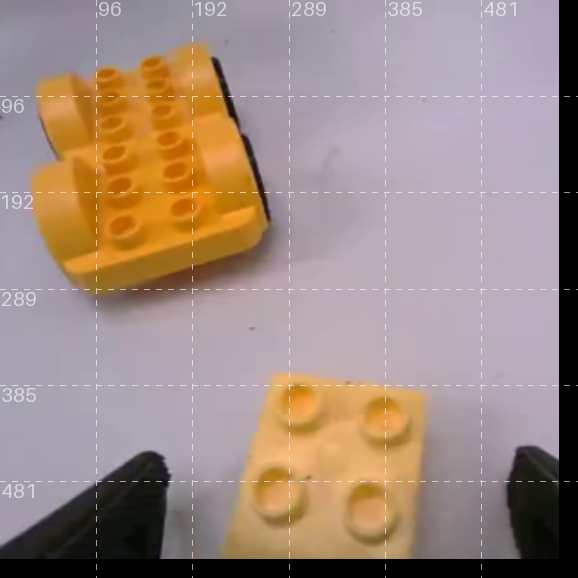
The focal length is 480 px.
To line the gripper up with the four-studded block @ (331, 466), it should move 0.002 m left and 0.010 m up.
